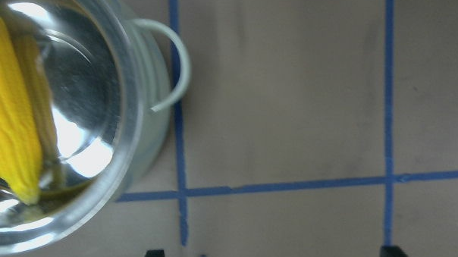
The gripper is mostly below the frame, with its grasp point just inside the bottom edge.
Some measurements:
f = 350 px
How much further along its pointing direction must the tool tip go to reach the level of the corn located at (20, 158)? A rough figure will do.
About 14 cm

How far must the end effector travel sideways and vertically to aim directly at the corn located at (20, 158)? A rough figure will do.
21 cm left, 2 cm up

